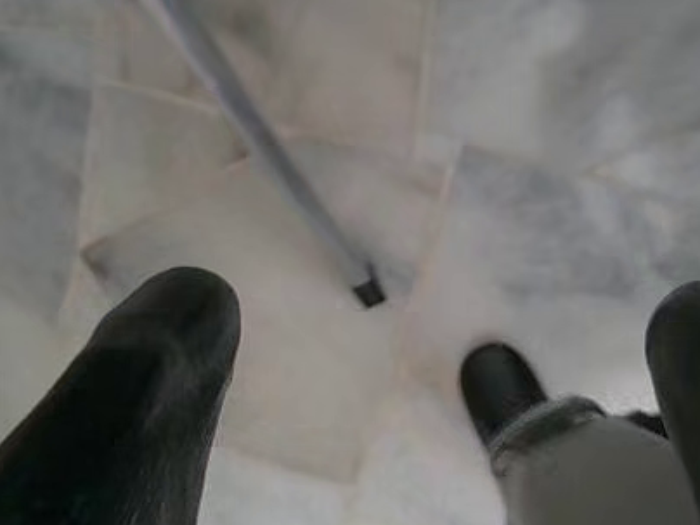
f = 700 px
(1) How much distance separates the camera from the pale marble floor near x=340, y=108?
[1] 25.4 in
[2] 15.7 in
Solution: 1
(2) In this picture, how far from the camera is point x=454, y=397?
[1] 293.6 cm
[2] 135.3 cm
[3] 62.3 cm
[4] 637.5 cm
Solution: 3
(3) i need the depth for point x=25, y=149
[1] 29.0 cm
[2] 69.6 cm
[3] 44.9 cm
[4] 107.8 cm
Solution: 2
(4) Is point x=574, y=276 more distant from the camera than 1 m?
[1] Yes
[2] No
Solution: 2
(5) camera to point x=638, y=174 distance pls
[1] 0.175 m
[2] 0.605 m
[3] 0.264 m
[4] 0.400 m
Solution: 2
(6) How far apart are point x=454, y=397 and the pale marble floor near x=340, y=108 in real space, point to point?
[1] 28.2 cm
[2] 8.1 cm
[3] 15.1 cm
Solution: 1
